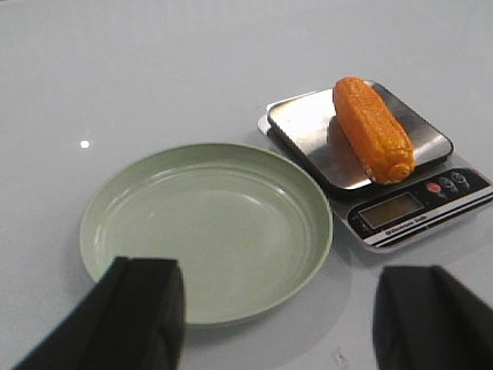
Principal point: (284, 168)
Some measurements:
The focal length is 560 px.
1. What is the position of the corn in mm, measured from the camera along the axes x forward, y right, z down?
(460, 76, -27)
